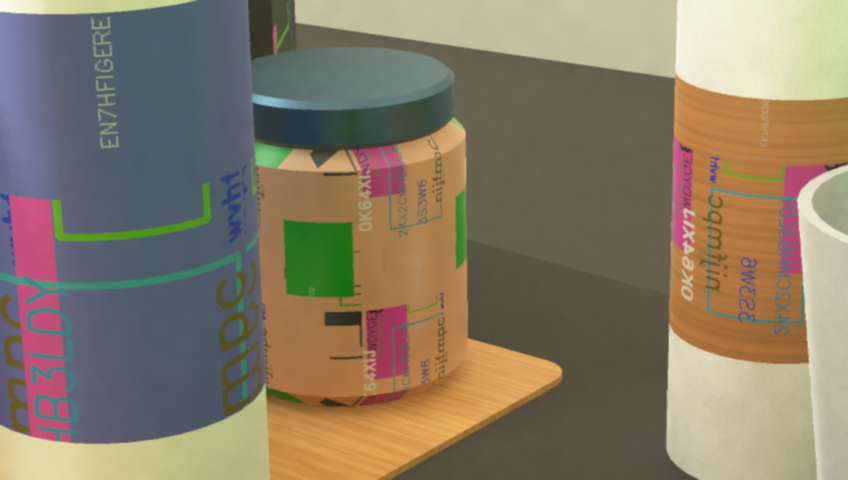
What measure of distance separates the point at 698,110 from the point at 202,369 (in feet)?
0.495

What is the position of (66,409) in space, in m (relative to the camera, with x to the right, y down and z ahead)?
(-0.089, 0.042, 0.491)

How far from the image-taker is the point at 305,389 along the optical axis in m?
0.604

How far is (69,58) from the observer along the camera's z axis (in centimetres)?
46.1

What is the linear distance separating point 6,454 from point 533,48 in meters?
3.456

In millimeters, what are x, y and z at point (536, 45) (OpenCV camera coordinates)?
(224, -388, 3914)

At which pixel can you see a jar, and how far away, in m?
(359, 224), 0.585 m

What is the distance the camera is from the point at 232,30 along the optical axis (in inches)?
19.01

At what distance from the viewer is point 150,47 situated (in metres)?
0.464

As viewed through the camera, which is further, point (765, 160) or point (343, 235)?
point (343, 235)

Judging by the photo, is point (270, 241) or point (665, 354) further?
point (665, 354)

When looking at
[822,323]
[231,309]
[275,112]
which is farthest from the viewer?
[275,112]

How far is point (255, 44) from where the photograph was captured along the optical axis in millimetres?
681

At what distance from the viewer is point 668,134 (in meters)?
3.389

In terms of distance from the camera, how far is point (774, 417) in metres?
0.546

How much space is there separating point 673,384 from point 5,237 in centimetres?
20.0

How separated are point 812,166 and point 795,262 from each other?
0.089ft

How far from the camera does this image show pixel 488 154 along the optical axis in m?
3.294
